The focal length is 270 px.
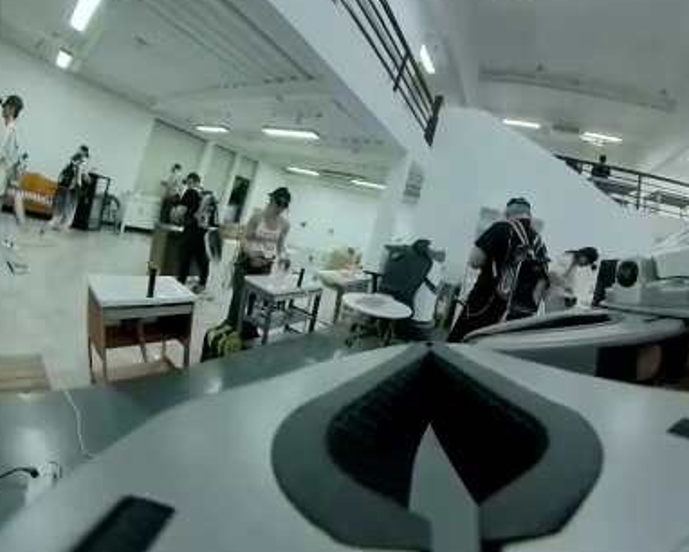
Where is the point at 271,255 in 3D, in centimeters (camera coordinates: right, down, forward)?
(-70.5, -18.6, 273.4)

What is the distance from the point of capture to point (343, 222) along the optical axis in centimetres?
735.7

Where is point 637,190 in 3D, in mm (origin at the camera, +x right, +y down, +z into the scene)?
(6047, -1489, 3429)

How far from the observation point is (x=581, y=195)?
2995 mm

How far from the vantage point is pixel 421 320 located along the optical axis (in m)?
3.230

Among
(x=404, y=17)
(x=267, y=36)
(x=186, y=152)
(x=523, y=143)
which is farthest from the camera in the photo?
(x=186, y=152)

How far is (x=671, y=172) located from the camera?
3.656 metres

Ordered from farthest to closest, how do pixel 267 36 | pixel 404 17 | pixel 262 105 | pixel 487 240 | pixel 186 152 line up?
1. pixel 186 152
2. pixel 262 105
3. pixel 404 17
4. pixel 267 36
5. pixel 487 240

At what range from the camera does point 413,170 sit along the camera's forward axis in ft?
14.285

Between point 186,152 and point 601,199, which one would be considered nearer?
point 601,199

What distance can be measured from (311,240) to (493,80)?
672.1 centimetres

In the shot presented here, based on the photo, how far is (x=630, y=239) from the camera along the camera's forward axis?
2.704m

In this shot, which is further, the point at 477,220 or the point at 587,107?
the point at 587,107

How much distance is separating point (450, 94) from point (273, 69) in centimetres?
508.0

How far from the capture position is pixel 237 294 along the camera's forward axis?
2.729 m

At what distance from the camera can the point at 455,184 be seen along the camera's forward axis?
3978 millimetres

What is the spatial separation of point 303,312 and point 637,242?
4.876 metres

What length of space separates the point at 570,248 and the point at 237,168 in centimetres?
740.9

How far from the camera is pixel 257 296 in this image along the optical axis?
8.865 ft

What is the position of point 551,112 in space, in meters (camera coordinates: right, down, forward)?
(5.826, -4.609, 5.430)

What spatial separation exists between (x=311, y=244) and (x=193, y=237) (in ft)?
13.205

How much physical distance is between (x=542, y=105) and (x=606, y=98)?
191.9cm

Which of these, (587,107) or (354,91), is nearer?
(354,91)
